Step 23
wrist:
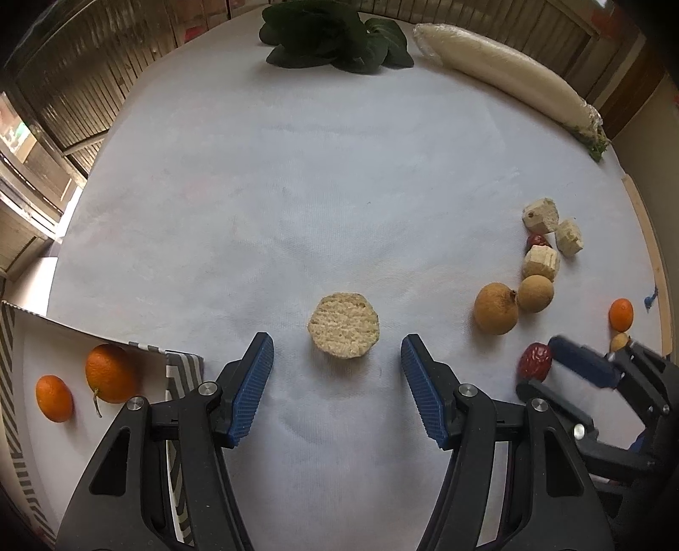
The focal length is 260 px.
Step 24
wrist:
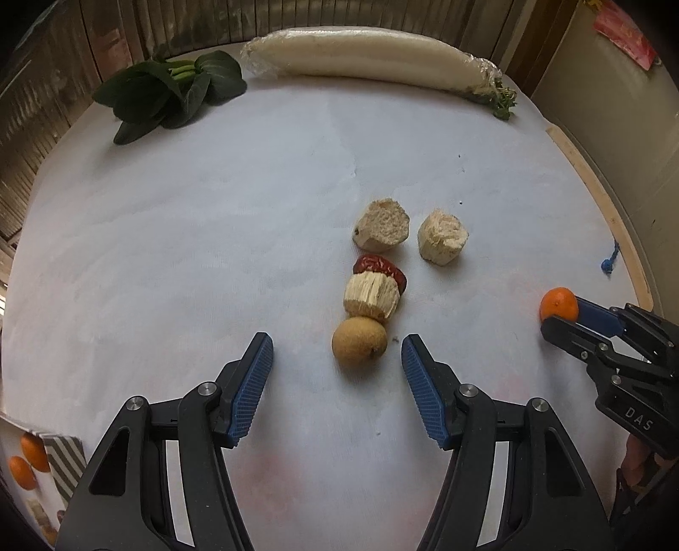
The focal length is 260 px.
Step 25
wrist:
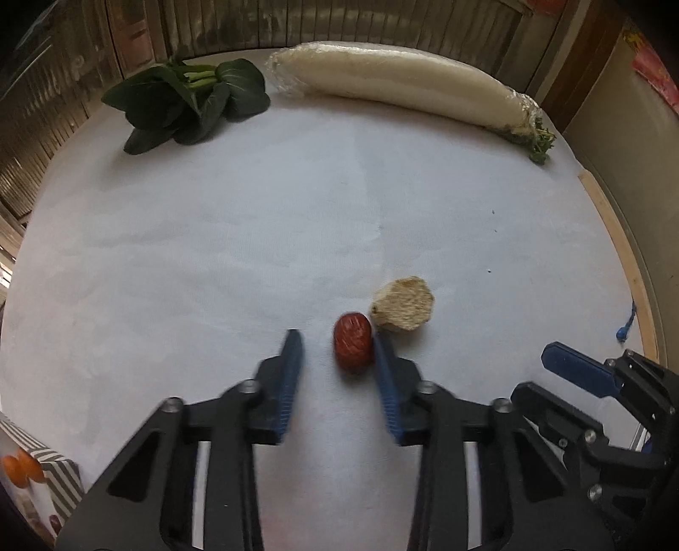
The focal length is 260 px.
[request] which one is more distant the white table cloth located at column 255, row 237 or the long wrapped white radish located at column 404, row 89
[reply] the long wrapped white radish
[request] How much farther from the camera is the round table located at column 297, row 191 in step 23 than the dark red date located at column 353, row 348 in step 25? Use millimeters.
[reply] 36 mm
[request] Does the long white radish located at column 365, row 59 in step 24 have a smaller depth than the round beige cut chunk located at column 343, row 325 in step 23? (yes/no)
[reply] no
